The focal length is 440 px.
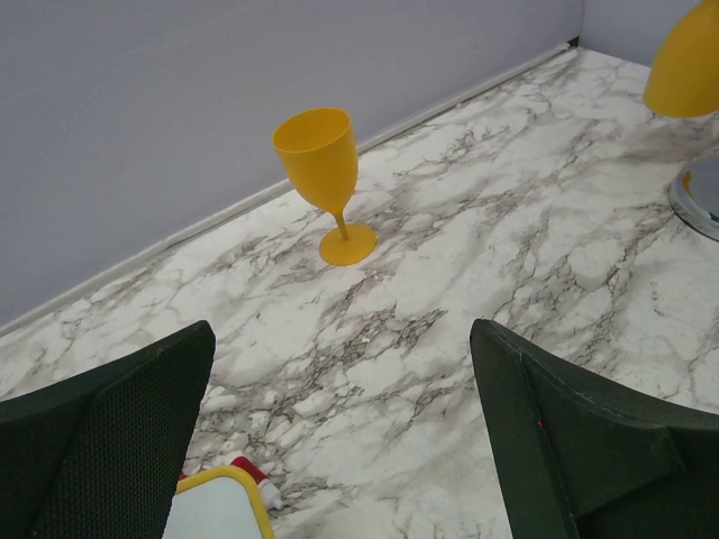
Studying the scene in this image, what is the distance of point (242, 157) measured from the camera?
646 millimetres

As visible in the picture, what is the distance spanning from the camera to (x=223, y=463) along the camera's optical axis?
40.2 centimetres

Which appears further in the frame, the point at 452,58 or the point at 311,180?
the point at 452,58

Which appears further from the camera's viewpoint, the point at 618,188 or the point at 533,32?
the point at 533,32

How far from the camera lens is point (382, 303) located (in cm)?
49.0

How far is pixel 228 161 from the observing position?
0.637 metres

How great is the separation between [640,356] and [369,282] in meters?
0.280

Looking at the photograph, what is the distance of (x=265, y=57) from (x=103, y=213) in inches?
11.91

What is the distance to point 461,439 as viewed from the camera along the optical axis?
375 millimetres

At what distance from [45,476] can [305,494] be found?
33.8cm

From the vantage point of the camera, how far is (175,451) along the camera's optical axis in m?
0.117

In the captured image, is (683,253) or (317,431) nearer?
(317,431)

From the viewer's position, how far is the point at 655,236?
478mm

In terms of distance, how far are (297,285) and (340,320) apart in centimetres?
8.3

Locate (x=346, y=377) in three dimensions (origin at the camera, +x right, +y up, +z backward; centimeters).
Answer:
(-1.7, -10.1, -43.7)

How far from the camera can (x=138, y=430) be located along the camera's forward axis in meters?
0.098

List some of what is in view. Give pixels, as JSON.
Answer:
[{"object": "red-and-white marker", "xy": [254, 476]}]

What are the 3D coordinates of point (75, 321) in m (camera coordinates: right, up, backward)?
(-0.376, -0.060, -0.570)
